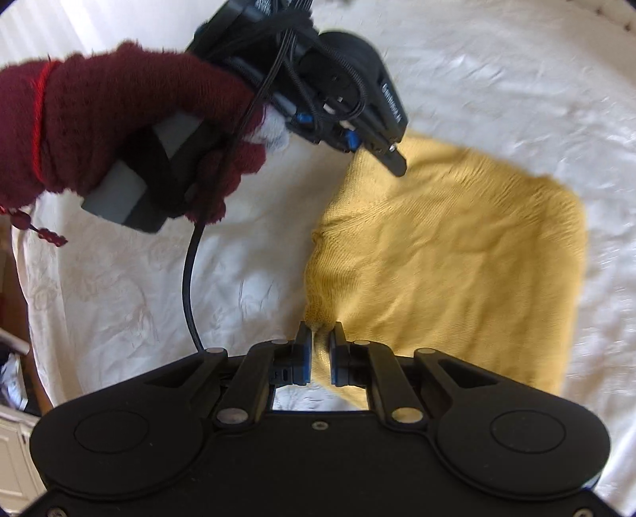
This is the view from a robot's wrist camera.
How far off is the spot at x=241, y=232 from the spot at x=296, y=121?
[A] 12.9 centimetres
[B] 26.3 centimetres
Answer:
[A]
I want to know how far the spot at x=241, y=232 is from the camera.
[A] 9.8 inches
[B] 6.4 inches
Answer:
[A]
